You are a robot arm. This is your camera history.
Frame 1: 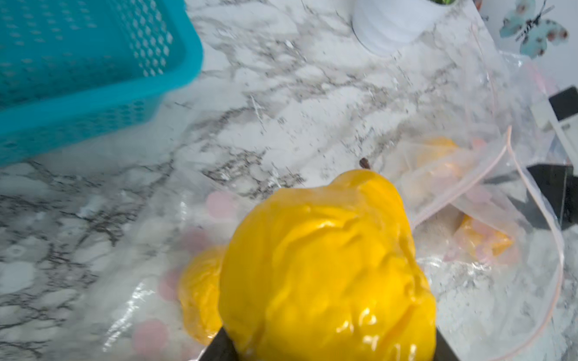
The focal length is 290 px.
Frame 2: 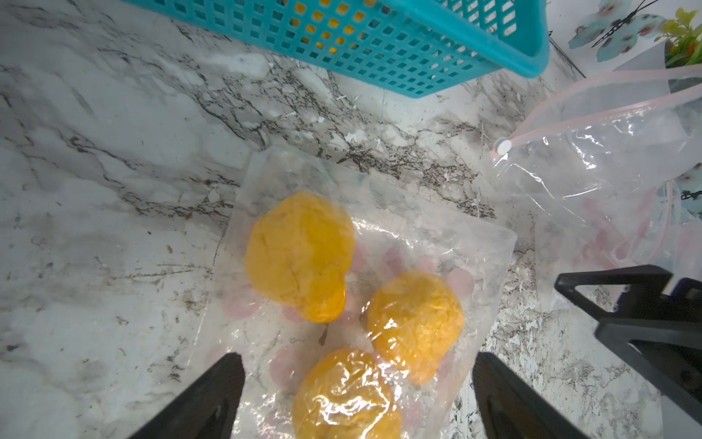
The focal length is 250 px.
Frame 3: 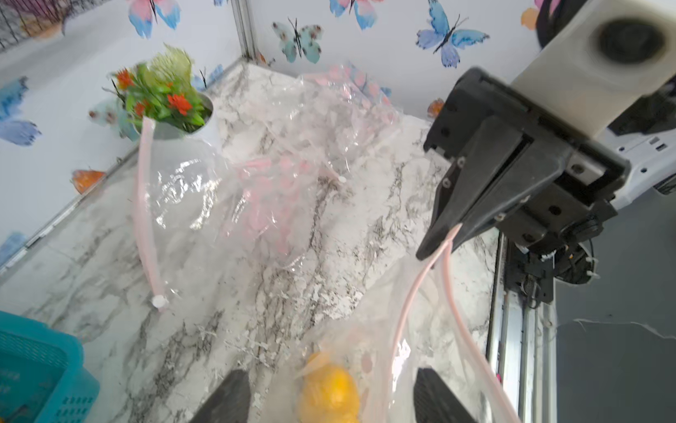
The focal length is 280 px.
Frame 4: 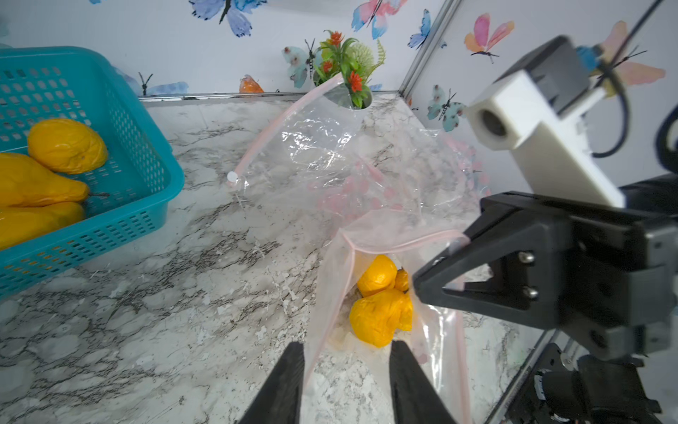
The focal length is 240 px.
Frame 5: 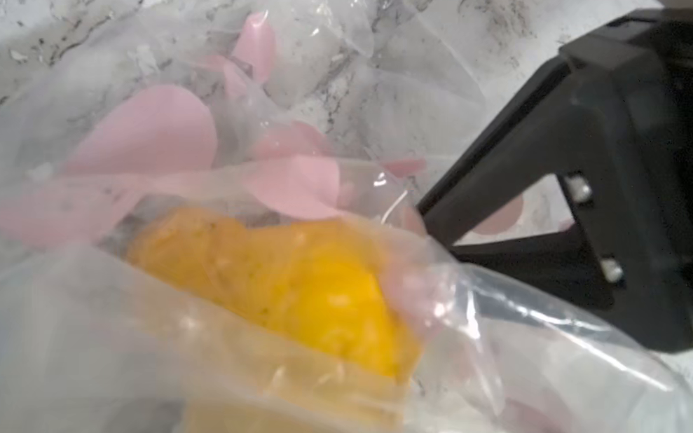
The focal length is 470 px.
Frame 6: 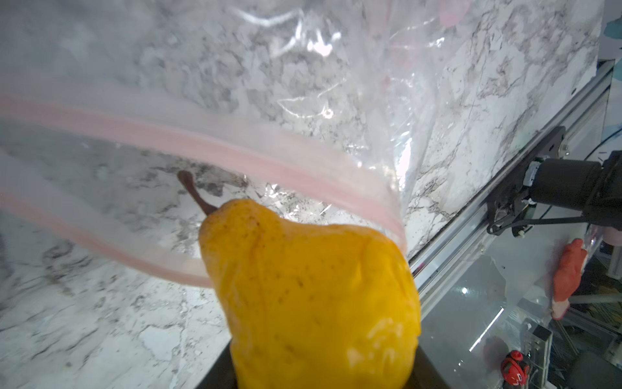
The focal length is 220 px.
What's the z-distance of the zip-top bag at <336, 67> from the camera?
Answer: The camera is 163 mm from the zip-top bag at <336, 67>.
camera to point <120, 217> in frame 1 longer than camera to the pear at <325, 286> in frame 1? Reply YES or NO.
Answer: YES
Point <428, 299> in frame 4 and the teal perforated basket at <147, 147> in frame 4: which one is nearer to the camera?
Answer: Closer: point <428, 299> in frame 4
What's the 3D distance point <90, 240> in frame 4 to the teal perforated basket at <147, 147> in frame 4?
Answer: roughly 117 mm
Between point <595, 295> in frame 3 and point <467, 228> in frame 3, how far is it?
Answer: About 495 mm.
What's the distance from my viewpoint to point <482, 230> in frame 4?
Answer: It's 142 mm away.
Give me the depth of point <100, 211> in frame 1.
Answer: Estimated at 274 mm.
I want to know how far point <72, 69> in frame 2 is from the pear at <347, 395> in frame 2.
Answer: That's roughly 245 mm.
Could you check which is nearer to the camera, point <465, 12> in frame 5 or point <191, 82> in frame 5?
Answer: Point <191, 82> in frame 5 is closest.
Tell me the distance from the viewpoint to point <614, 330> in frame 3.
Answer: I'd estimate 436 mm.
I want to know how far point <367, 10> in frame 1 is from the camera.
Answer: 392 mm or so.
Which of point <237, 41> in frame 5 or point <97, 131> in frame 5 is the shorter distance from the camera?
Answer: Point <97, 131> in frame 5, by the look of it.
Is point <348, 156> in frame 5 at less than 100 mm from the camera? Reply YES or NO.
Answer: NO
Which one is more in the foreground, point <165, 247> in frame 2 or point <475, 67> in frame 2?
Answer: Looks like point <165, 247> in frame 2.
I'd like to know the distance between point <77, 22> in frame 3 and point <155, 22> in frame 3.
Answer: Approximately 138 mm.
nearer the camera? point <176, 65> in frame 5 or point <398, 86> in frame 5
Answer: That would be point <176, 65> in frame 5.
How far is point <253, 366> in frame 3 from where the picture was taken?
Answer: 365 mm, roughly.
